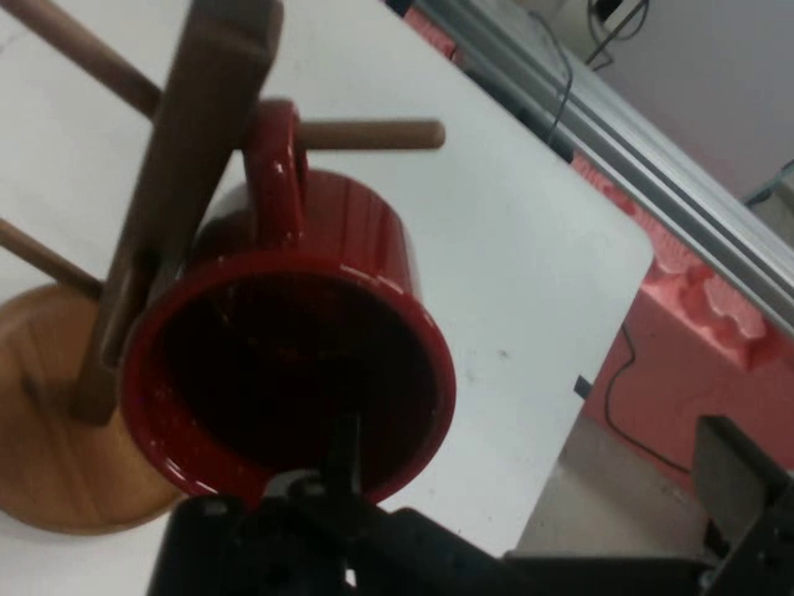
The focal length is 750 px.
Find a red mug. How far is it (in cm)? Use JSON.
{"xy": [293, 325], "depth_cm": 31.5}
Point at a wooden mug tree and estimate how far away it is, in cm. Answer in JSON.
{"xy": [76, 477], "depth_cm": 40.4}
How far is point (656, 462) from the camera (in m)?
1.374
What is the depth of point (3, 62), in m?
0.515
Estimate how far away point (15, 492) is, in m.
0.389
